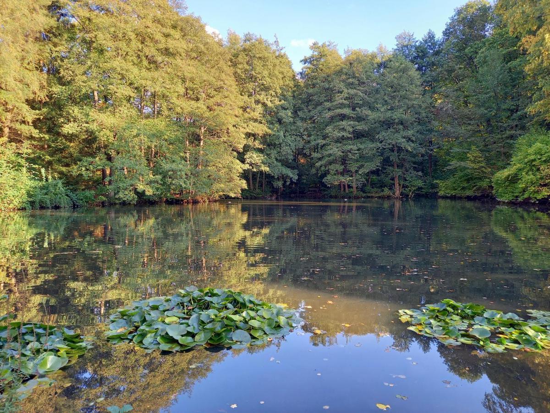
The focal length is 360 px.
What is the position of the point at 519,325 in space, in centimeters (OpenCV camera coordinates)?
(256, 124, 377)

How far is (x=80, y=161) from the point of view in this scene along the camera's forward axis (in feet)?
71.9

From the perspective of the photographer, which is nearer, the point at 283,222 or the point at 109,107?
the point at 283,222

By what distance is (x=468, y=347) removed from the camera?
3477 millimetres

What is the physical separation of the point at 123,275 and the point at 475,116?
2828 cm

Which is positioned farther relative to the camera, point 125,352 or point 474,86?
point 474,86

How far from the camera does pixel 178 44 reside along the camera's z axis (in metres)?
22.9

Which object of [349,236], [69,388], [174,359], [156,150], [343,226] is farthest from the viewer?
[156,150]

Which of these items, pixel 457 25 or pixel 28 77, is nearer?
pixel 28 77

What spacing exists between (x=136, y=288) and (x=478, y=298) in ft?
15.7

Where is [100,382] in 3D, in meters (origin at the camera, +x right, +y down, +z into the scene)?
(-1.38, 1.39, 2.84)

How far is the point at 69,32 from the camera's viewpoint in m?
21.3

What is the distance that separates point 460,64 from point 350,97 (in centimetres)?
1080

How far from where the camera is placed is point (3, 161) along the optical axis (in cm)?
1596

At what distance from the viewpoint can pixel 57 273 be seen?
19.8ft

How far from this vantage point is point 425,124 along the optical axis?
33.2m

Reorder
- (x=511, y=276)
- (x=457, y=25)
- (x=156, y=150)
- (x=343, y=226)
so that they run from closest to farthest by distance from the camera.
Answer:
(x=511, y=276) → (x=343, y=226) → (x=156, y=150) → (x=457, y=25)

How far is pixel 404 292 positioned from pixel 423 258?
252 cm

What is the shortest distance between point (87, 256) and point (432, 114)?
105 feet

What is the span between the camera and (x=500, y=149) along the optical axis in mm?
25766

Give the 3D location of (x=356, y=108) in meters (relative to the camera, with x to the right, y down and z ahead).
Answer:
(7.56, -9.09, 33.47)

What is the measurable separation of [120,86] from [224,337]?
20274 mm

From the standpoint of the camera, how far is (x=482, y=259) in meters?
7.19
